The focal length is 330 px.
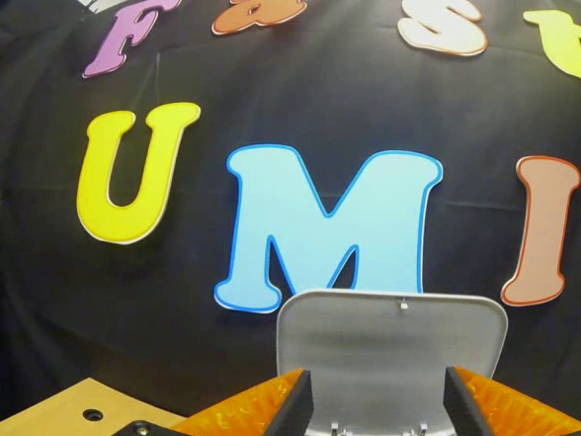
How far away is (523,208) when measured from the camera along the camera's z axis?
0.41m

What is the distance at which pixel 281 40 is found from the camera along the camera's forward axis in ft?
1.75

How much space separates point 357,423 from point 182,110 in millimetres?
612

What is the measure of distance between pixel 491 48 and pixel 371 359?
64.4 cm

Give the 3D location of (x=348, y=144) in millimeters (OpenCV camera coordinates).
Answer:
(86, -131, 478)

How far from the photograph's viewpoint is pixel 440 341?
21.2 centimetres

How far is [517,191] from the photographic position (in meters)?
0.41

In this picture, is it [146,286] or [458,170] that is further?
[146,286]

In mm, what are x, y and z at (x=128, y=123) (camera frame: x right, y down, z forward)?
(-355, -223, 575)

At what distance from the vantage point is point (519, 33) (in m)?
0.43

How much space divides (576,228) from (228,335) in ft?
2.20

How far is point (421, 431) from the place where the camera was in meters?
0.23

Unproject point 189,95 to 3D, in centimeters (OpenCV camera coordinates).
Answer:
(-21.4, -26.8, 55.8)

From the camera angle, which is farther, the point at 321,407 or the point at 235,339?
the point at 235,339

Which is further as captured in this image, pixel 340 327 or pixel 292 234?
pixel 292 234

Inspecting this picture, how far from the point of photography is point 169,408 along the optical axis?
0.56 meters

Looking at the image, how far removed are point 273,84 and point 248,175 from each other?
0.20m

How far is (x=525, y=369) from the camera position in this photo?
413 millimetres

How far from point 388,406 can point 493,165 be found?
430mm

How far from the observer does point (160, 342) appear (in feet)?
1.79

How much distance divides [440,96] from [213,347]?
0.64 metres
